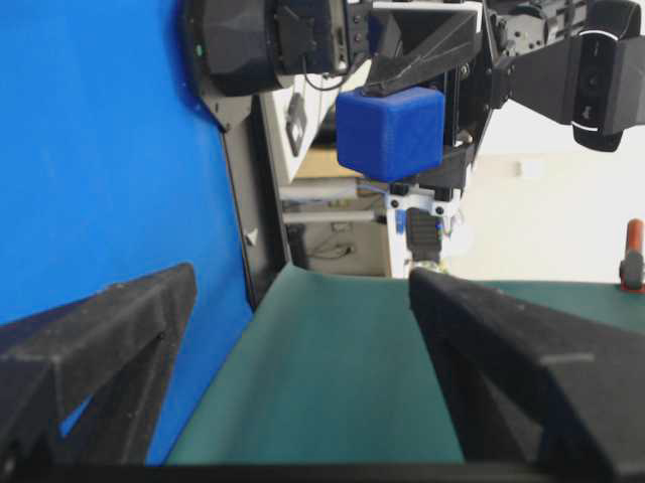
Which object has the greater depth, the spot at pixel (444,307) or the spot at pixel (316,215)? Answer: The spot at pixel (316,215).
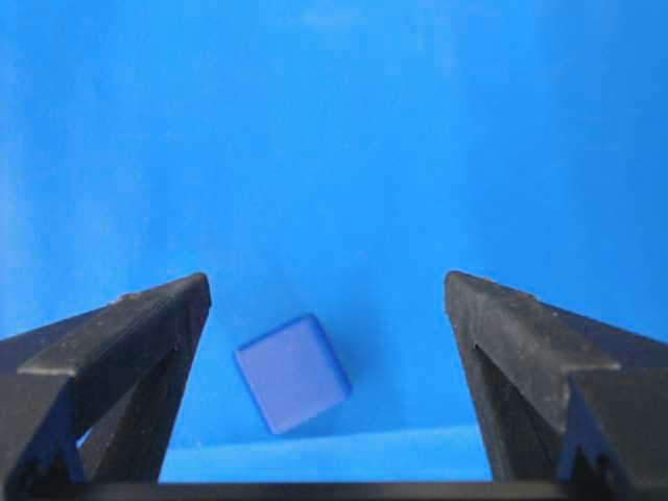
Which object has the greater depth, the spot at pixel (529,378) or the spot at pixel (198,37)? Answer: The spot at pixel (198,37).
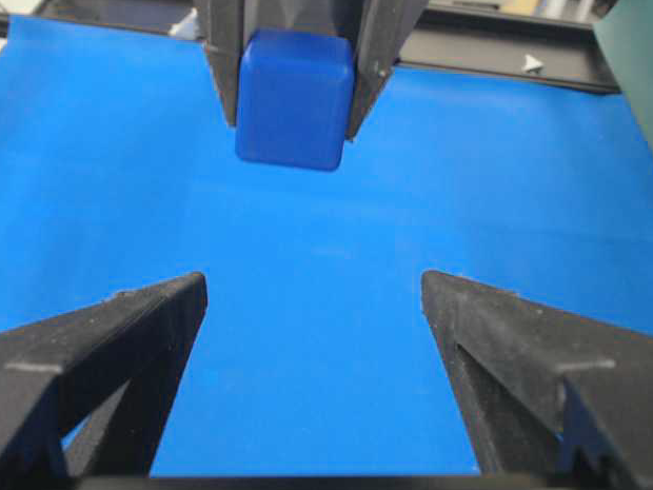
Which object has the greater depth, the spot at pixel (215,377) or the spot at pixel (80,346)? Answer: The spot at pixel (215,377).
